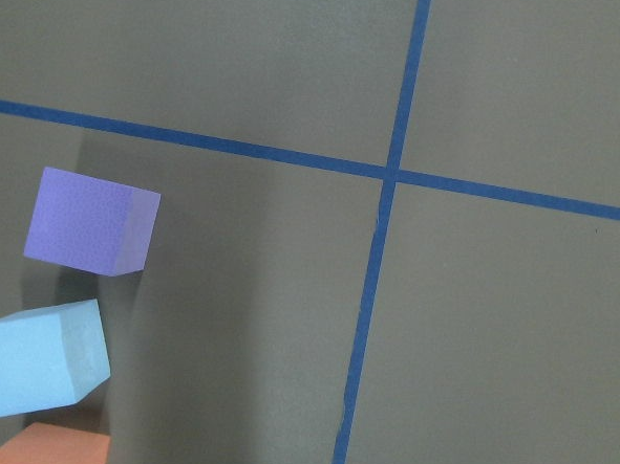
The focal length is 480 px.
The real-world distance between the spot at pixel x=431, y=109 and the spot at pixel x=524, y=139 is approximately 2.9 inches.
The real-world distance between the spot at pixel x=424, y=139 and the spot at pixel x=207, y=281 is approximately 7.9 inches.
The real-world distance between the spot at pixel x=111, y=307 and the spot at pixel x=4, y=52 is approximately 8.4 inches.
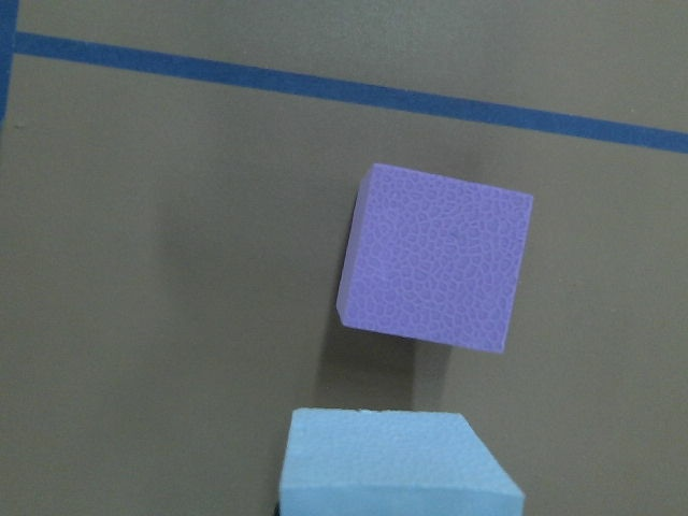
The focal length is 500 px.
The real-world distance between the spot at pixel x=493, y=384 and the spot at pixel x=18, y=454 is approximately 9.0 inches.
The real-world distance between the spot at pixel x=595, y=371 and the spot at pixel x=568, y=272 is approximately 2.0 inches.
The real-world distance between the spot at pixel x=360, y=156 and the spot at pixel x=399, y=436 is approximately 5.3 inches.
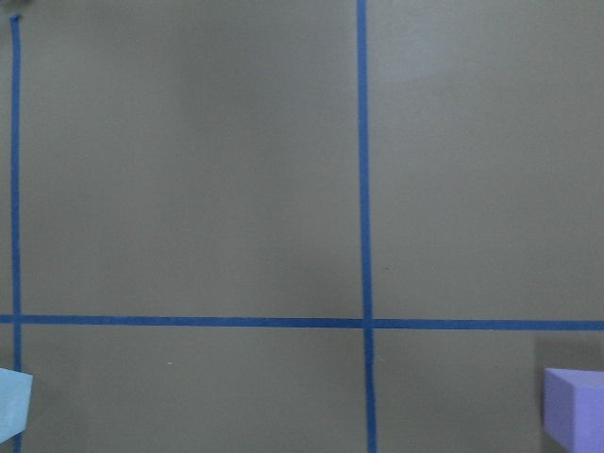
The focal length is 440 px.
The real-world distance between the spot at pixel x=349, y=358 and the spot at pixel x=588, y=403 is approximately 8.3 inches.
The real-world distance between the spot at pixel x=598, y=139 and the spot at pixel x=336, y=116 is approximately 10.3 inches.
The real-world distance between the spot at pixel x=77, y=44 and the spot at pixel x=111, y=356 is approximately 13.9 inches.
